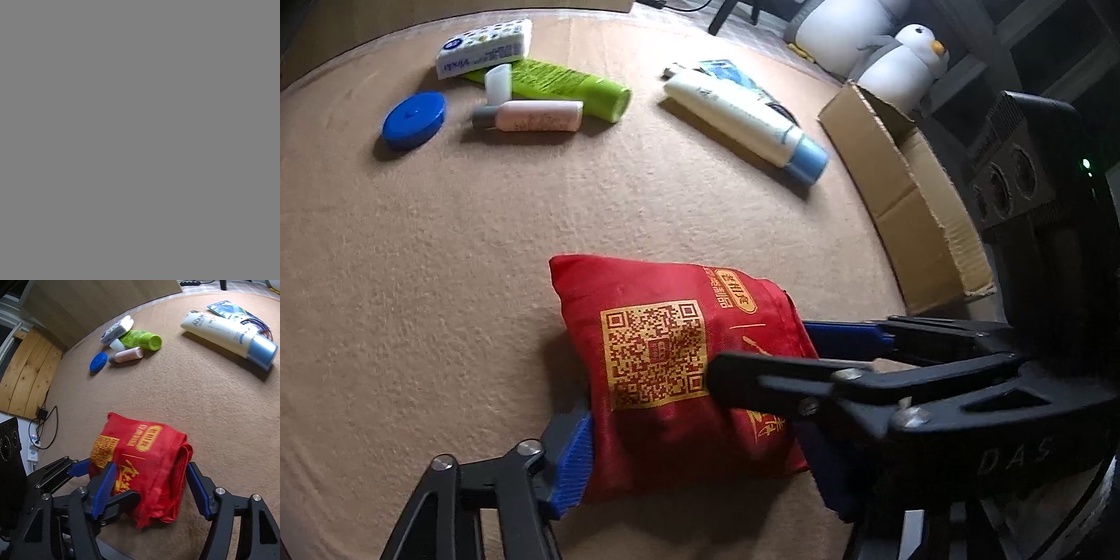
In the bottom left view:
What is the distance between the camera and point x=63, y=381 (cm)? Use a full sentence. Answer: The estimated depth of point x=63, y=381 from the camera is 41.2 centimeters.
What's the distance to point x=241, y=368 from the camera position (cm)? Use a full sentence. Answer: The distance from the camera to point x=241, y=368 is 11.4 centimeters.
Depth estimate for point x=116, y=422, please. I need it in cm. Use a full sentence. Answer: Point x=116, y=422 is at a depth of 15.1 centimeters.
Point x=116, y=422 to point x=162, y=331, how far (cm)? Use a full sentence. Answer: The 3D distance between point x=116, y=422 and point x=162, y=331 comes to 18.4 centimeters.
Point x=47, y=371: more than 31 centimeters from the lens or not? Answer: Yep
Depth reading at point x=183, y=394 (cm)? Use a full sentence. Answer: In camera coordinates, point x=183, y=394 has a depth of 14.9 centimeters.
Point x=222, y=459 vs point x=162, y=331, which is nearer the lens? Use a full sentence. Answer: Out of point x=222, y=459 and point x=162, y=331, closest to the camera is point x=222, y=459.
